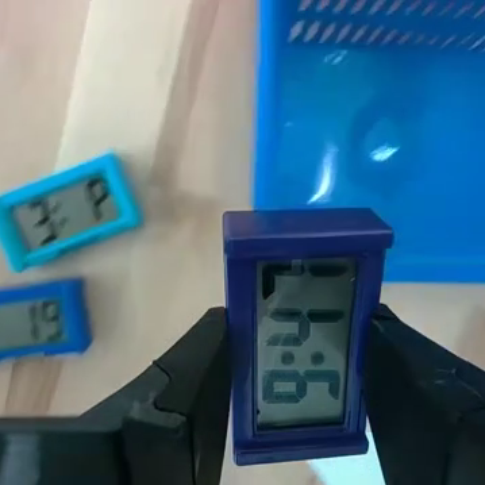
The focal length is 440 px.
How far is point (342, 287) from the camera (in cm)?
9.1
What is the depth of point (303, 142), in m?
0.211
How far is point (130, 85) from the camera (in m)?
0.203
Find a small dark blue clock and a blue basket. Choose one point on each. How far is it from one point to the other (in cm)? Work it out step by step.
Small dark blue clock: at (303, 256), depth ≈ 8.6 cm
Blue basket: at (454, 112), depth ≈ 21.4 cm
Offset in the image plane ≈ 11.2 cm
Depth offset = 21.4 - 8.6 = 12.8 cm
Total distance = √(offset in the image plane² + depth offset²) = √(11.2² + 12.8²) = 17.0 cm
